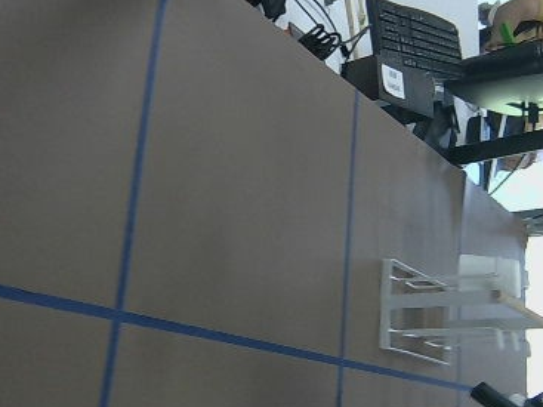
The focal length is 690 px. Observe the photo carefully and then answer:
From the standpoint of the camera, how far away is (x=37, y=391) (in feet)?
1.738

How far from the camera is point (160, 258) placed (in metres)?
0.656

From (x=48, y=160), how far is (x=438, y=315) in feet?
2.621

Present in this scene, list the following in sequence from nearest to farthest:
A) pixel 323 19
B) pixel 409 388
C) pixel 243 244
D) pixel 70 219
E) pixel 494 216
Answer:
1. pixel 70 219
2. pixel 243 244
3. pixel 409 388
4. pixel 323 19
5. pixel 494 216

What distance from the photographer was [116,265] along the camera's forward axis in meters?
0.610

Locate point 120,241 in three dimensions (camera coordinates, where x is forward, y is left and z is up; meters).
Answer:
(0.619, 0.137, -0.035)

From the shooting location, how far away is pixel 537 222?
1613 mm

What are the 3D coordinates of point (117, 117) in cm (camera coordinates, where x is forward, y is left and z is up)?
(63.4, 14.3, 8.0)

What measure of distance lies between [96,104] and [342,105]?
17.87 inches

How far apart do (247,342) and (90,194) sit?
25.8 centimetres

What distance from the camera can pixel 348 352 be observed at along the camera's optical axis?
92.2 centimetres

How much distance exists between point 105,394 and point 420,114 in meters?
0.901

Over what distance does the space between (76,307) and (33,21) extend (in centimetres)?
24.2

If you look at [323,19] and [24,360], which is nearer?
[24,360]

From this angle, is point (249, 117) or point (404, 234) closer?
point (249, 117)

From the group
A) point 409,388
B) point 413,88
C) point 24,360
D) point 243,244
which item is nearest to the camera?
point 24,360

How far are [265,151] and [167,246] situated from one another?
208mm

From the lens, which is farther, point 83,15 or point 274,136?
point 274,136

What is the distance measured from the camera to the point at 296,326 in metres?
0.829

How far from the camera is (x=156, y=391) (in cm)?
63.1

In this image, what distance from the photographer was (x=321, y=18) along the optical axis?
3.843 ft

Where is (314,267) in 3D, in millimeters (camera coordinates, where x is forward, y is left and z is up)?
(878, -54, -81)

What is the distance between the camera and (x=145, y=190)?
0.651 meters
